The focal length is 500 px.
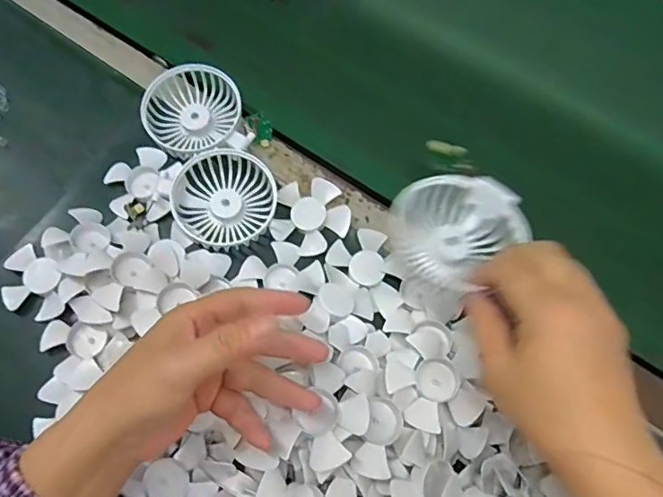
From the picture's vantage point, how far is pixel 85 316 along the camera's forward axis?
402 mm

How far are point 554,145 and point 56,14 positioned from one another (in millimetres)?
574

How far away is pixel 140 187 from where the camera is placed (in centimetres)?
45.3

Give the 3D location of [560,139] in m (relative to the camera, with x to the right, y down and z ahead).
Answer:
(0.263, -0.125, 0.593)

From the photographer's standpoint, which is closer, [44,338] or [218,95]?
[44,338]

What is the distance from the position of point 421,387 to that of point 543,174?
1.128 feet

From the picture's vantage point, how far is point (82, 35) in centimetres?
52.1

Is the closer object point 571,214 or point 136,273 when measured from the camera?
point 136,273

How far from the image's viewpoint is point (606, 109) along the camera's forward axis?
59.4 centimetres

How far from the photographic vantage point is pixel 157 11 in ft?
1.80

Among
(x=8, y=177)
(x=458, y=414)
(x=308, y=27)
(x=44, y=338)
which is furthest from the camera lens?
(x=308, y=27)

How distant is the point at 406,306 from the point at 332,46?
12.92 inches

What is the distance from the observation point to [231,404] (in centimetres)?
31.9

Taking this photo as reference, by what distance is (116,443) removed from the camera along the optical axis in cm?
27.1

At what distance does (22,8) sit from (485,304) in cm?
56.6

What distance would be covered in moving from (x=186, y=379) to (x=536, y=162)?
0.49 metres

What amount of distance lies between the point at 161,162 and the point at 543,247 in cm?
33.4

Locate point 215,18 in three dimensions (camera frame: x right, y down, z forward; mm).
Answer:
(-128, -254, 553)

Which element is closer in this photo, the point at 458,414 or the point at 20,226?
the point at 458,414

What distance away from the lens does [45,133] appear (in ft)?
1.54

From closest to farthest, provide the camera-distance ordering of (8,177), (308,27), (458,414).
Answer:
(458,414) < (8,177) < (308,27)

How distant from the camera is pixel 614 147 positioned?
57.3 cm

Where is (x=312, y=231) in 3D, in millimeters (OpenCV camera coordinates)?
(-17, -15, 444)
